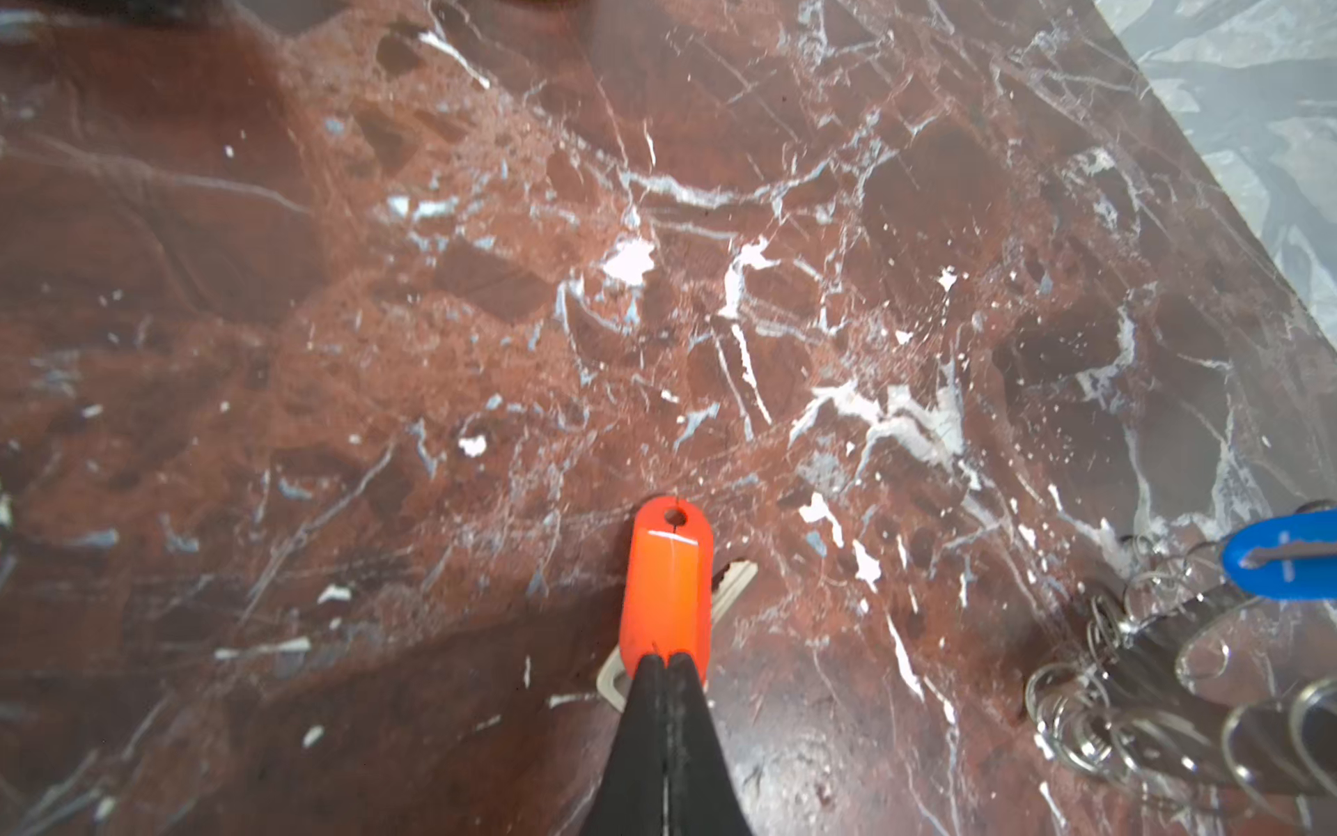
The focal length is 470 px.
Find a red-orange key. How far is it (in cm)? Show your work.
Pixel: (666, 605)
Opposite edges: (627, 583), (710, 591)
Size in pixels = √((710 - 627)² + (591 - 583)²) = 83 px
Physical size ≈ 2.1 cm
Depth = focal length × physical size / size in pixels = 470 × 2.1 / 83 = 11.9 cm
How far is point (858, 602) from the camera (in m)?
0.150
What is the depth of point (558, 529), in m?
0.126
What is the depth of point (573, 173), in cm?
16.7
